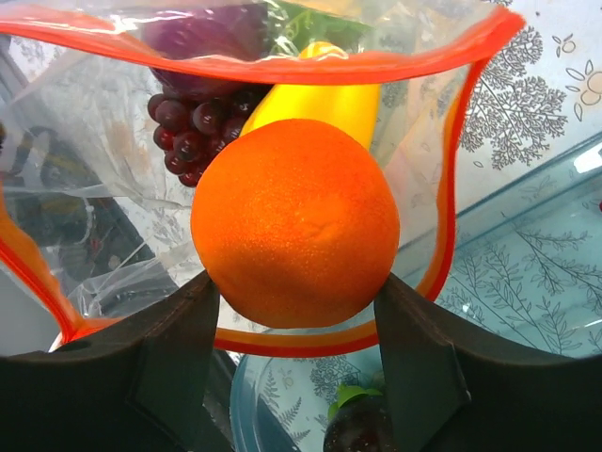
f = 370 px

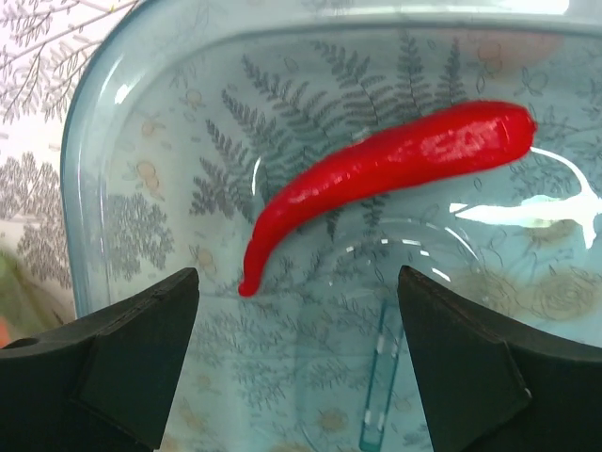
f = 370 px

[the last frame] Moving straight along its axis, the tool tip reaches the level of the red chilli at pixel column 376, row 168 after 0.036 metres.
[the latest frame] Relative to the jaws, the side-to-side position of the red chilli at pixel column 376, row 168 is 0.032 metres to the right.
